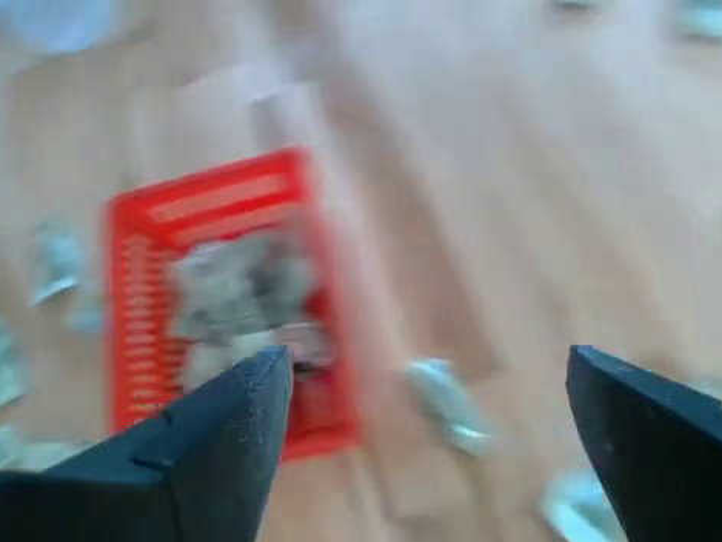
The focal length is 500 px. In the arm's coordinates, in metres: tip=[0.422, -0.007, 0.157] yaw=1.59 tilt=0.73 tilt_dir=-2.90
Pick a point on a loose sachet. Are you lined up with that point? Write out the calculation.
Loose sachet: pixel (445, 404)
Going straight down, the gripper lands at: (468, 420)
Offset right in the picture ≈ -0.011 m
Offset up in the picture ≈ 0.008 m
Picture right, in the arm's axes = (cos(yaw), sin(yaw)) = (cos(1.59), sin(1.59)) = (-0.019, 1.000)
Picture up, in the arm's axes = (-sin(yaw), cos(yaw)) = (-1.000, -0.019)
Move = offset right * picture right + offset up * picture up = -0.011 * (-0.019, 1.000) + 0.008 * (-1.000, -0.019) = (-0.008, -0.011) m
New position = tip + move = (0.422, -0.007) + (-0.008, -0.011) = (0.414, -0.018) m
Distance to move = sqrt((-0.008)^2 + (-0.011)^2) = 0.014 m
Lined up (within 0.02 m)? 0.014 < 0.02, so yes
